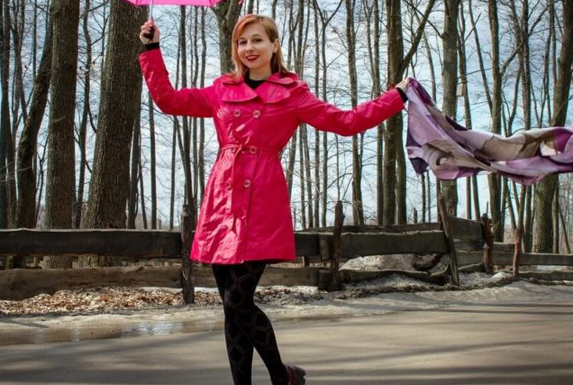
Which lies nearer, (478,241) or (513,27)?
(478,241)

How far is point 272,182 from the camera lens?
358 cm

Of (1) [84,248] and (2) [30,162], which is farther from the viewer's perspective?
(2) [30,162]

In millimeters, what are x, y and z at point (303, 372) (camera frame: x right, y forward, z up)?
(83, 3699, -917)

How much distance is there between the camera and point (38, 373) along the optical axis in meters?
5.04

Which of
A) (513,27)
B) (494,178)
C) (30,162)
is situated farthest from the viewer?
(513,27)

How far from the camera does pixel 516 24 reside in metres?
30.6

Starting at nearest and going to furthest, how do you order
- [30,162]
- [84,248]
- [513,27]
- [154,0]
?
1. [154,0]
2. [84,248]
3. [30,162]
4. [513,27]

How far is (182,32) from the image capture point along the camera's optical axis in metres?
29.5

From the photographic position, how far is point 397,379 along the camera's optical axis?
483 cm

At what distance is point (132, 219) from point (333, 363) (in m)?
19.8

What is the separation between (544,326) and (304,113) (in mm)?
5134

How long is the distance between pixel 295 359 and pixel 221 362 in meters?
0.61

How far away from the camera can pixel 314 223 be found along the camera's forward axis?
31313 mm

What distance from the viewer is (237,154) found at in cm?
361

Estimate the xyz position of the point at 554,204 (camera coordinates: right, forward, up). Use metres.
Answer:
(13.24, 35.95, -0.56)

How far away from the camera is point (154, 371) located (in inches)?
204

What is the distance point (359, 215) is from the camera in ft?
91.2

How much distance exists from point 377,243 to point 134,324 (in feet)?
18.7

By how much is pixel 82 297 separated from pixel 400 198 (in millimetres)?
14106

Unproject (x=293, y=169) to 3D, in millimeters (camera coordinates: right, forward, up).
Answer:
(245, 26853, 884)

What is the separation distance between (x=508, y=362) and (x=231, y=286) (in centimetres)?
287

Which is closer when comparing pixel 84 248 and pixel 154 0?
pixel 154 0
